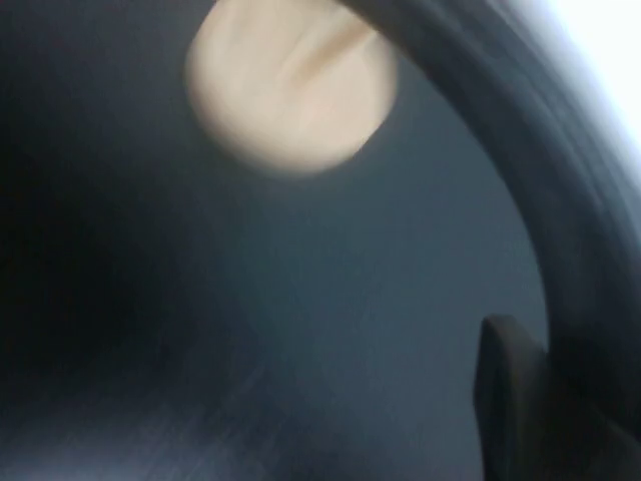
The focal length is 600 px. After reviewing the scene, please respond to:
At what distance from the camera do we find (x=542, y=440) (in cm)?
7.3

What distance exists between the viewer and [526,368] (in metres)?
0.09

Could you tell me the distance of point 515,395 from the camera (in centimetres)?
8.5

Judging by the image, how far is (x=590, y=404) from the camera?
0.08 meters

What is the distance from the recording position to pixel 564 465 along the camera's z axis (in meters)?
0.07

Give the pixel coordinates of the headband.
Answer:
(500, 111)
